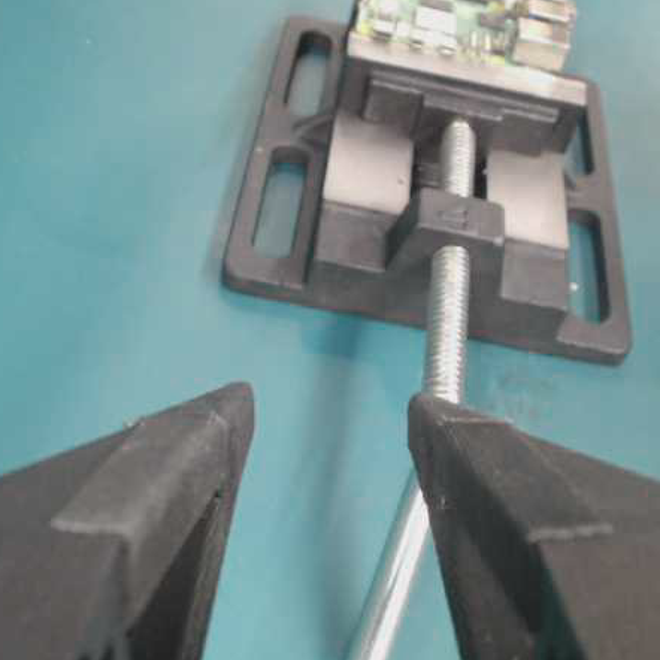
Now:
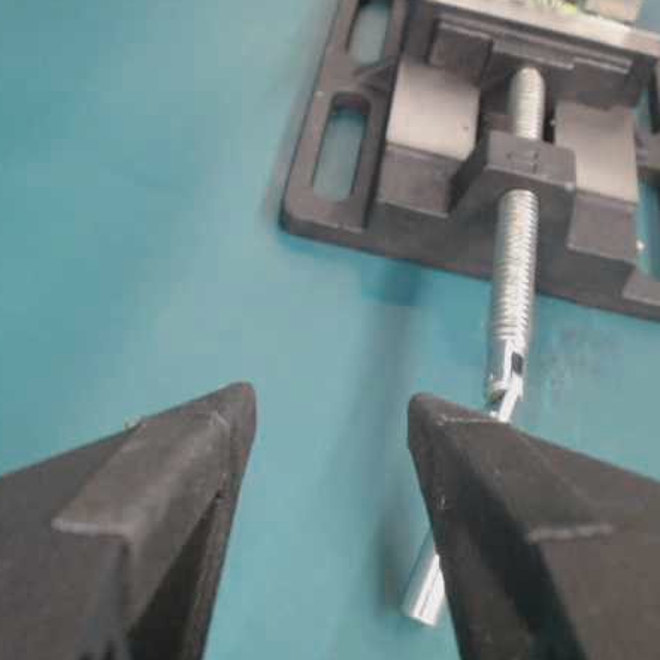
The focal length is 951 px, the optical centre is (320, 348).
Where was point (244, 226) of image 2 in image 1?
[186, 286]
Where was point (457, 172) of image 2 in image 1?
[393, 227]
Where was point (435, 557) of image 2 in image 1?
[376, 613]
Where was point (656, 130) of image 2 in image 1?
[588, 170]
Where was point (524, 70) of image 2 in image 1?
[455, 124]
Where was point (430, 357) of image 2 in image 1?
[371, 410]
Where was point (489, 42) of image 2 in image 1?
[419, 97]
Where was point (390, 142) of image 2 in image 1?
[327, 200]
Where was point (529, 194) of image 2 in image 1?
[460, 250]
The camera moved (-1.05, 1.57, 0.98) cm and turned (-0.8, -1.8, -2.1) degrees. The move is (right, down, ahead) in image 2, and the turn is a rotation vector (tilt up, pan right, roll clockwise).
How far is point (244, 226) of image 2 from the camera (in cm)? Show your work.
In image 1: (186, 286)
Lens distortion: small
With the camera's turn undone = (186, 286) rotated by (0.8, 1.8, 2.1) degrees = (219, 269)
Disparity in y = 269 − 226 = 43 px
Pixels from centre = 269 − 348 = -79 px
Depth = (focal length × move down − pixels from centre × move ahead) ÷ disparity = (951 × 1.57 − (-79) × 0.98) ÷ 43 = (1493.07 − (-77.42)) ÷ 43 = 1570.49 ÷ 43 = 36.5 cm
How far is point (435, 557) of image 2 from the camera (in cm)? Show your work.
In image 1: (376, 613)
Lens distortion: small
With the camera's turn undone = (376, 613) rotated by (0.8, 1.8, 2.1) degrees = (396, 602)
Disparity in y = 602 − 557 = 45 px
Pixels from centre = 602 − 348 = 254 px
Depth = (focal length × move down − pixels from centre × move ahead) ÷ disparity = (951 × 1.57 − 254 × 0.98) ÷ 45 = (1493.07 − 248.92) ÷ 45 = 1244.15 ÷ 45 = 27.6 cm
